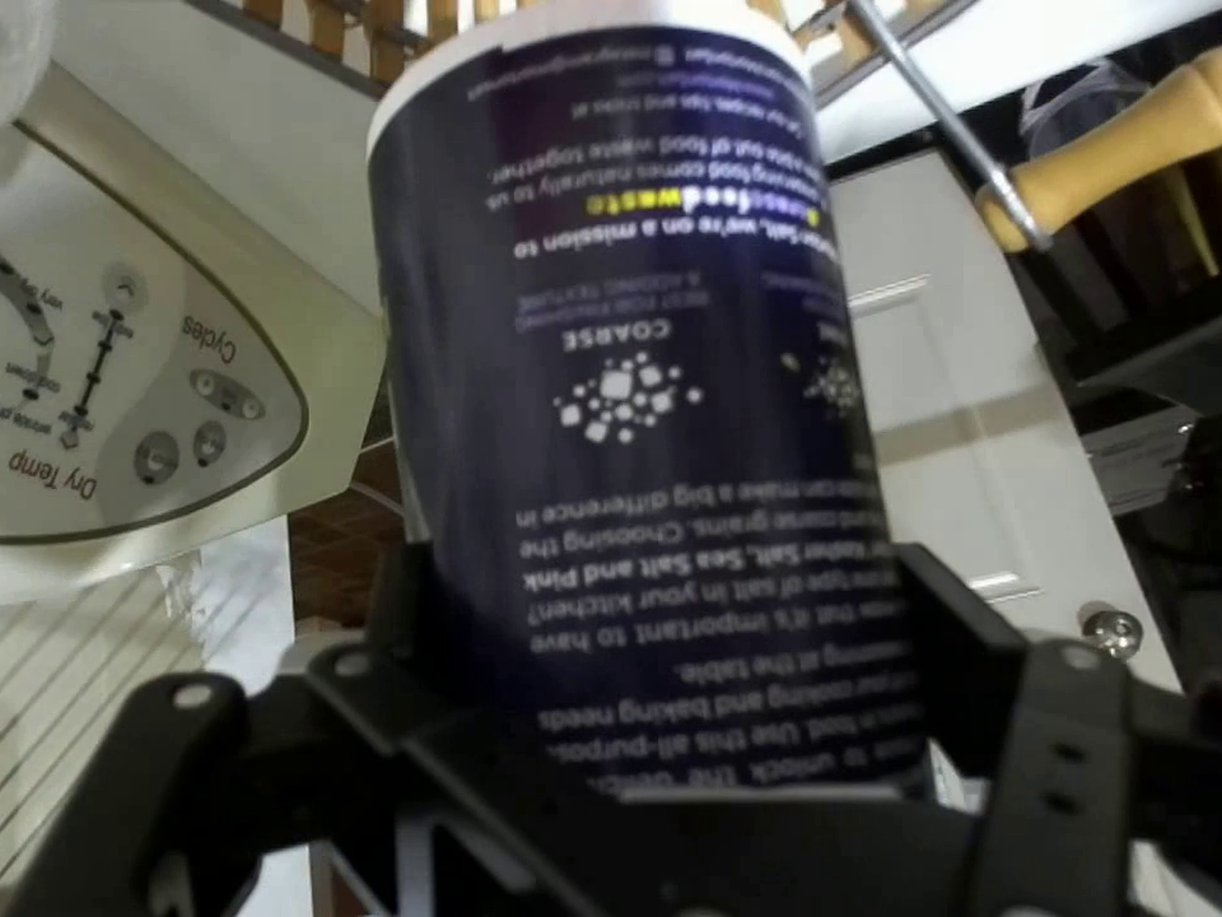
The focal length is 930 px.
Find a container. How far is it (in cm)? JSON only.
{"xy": [640, 333], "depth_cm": 12.6}
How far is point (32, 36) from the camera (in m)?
0.171
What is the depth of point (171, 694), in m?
0.108
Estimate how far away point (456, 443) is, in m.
0.136
